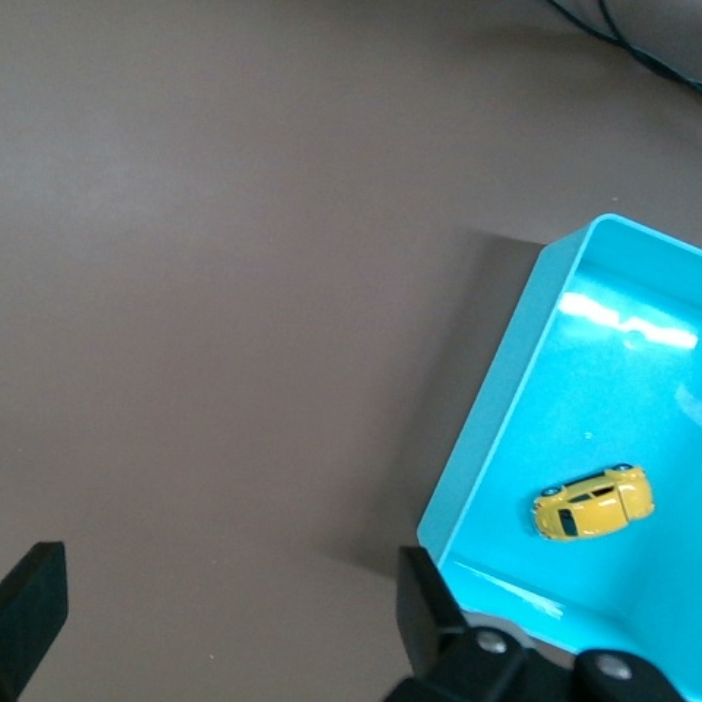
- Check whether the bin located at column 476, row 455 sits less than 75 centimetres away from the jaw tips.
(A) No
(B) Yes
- B
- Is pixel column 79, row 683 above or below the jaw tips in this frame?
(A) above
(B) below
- B
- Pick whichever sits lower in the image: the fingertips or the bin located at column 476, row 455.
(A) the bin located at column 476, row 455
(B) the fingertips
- B
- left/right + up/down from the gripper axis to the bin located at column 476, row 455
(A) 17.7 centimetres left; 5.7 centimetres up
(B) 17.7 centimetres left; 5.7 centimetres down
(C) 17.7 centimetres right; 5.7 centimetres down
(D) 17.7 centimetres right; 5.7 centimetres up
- C
